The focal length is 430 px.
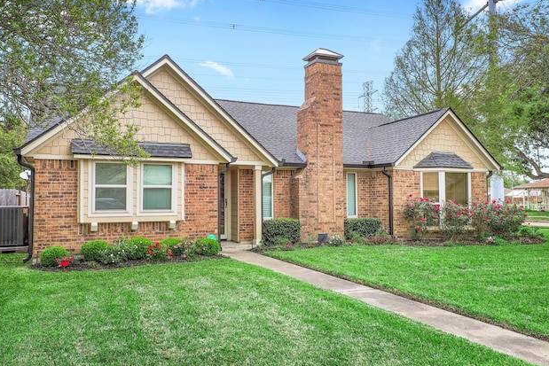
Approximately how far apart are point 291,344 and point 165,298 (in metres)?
2.57

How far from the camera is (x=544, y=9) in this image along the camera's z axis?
7.96 meters

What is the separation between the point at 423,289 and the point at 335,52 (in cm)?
966

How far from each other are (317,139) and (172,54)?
5.23 meters

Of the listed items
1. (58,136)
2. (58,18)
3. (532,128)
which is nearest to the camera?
(58,18)

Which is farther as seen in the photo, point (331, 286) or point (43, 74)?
point (331, 286)

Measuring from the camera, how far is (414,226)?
47.8ft

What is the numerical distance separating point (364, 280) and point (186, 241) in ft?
15.7

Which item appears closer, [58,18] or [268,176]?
[58,18]

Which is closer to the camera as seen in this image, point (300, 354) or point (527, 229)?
point (300, 354)

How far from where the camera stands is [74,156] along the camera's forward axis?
32.7 ft

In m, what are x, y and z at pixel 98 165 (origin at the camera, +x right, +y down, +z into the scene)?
(-4.28, -0.43, 10.43)

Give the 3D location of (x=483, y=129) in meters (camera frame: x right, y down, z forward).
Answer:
(9.58, -2.44, 19.78)

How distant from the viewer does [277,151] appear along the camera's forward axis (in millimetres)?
14494

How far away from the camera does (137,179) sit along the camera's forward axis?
425 inches

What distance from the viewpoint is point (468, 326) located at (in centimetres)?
537

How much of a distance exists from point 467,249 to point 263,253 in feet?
19.2

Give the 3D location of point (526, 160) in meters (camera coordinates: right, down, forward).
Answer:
(14.48, -1.28, 24.86)

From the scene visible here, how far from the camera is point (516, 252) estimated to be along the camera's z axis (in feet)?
38.0

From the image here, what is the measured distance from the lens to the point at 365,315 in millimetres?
5685

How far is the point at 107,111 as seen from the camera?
5760mm

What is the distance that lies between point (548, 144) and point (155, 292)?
1935 cm

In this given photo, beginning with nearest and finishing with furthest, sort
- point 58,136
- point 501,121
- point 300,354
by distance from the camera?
point 300,354, point 58,136, point 501,121
